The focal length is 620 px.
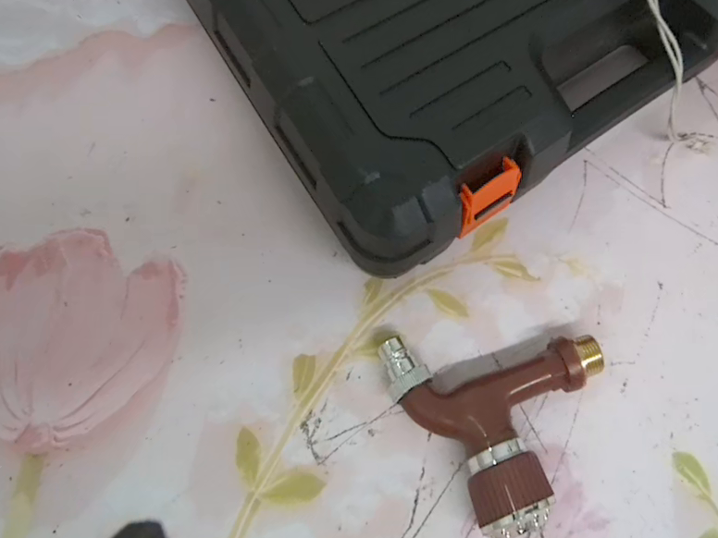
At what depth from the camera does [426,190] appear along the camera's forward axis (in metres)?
0.290

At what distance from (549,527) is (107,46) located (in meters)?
0.369

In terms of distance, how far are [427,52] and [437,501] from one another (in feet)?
0.706

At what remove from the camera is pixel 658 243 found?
363mm

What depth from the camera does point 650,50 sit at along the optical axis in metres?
0.360

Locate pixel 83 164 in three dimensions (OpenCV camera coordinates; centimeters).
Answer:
(-15.5, -5.9, 38.5)

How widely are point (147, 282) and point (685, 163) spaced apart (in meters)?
0.334

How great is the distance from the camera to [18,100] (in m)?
0.398

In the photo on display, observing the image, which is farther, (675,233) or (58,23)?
(58,23)

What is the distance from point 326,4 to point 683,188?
0.246 meters

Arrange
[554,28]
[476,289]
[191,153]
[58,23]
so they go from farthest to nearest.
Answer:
1. [58,23]
2. [191,153]
3. [476,289]
4. [554,28]

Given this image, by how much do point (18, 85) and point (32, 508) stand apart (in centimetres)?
22.5

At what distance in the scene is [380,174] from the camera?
0.292 m

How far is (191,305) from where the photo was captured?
0.359 m

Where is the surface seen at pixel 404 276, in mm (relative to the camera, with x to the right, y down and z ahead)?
(28, 3, 360)

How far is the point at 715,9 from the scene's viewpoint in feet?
1.076

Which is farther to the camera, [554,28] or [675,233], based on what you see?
[675,233]

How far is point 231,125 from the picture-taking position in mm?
390

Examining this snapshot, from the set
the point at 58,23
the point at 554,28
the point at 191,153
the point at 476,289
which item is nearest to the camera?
the point at 554,28

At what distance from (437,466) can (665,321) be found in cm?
15.5

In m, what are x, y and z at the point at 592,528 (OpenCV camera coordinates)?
(0.122, 0.124, 0.320)

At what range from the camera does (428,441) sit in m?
0.335
